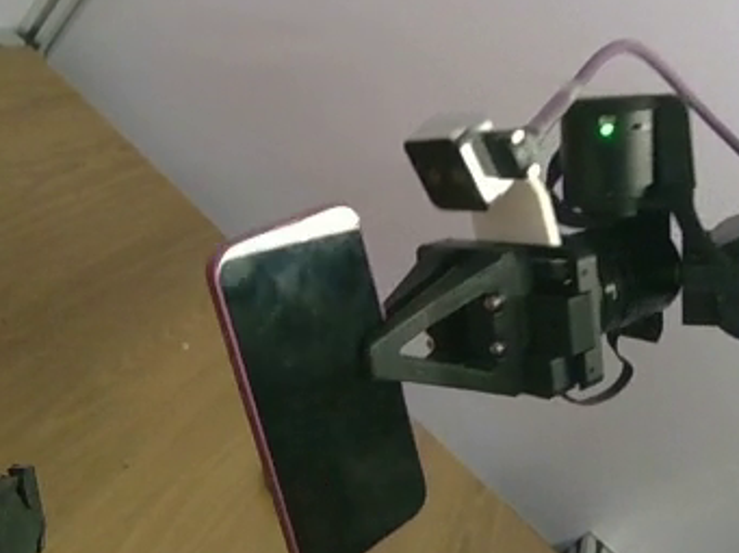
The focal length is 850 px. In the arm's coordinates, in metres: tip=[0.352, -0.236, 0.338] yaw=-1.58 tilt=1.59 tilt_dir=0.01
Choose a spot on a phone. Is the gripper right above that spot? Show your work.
Phone: pixel (295, 300)
Going straight down, the gripper lands: below the picture
Error right in the picture ≈ 0.019 m
Error up in the picture ≈ 0.213 m
Picture right, in the arm's axes = (cos(yaw), sin(yaw)) = (cos(-1.58), sin(-1.58)) = (-0.009, -1.000)
Picture up, in the arm's axes = (-sin(yaw), cos(yaw)) = (1.000, -0.009)
Move = error right · picture right + error up · picture up = 0.019 · (-0.009, -1.000) + 0.213 · (1.000, -0.009) = (0.213, -0.021) m
Target = tip + move = (0.352, -0.236) + (0.213, -0.021) = (0.565, -0.257) m
Distance to move = √(0.213² + (-0.021)²) = 0.214 m
Lined up (within 0.02 m)? 0.214 ≥ 0.02, so no
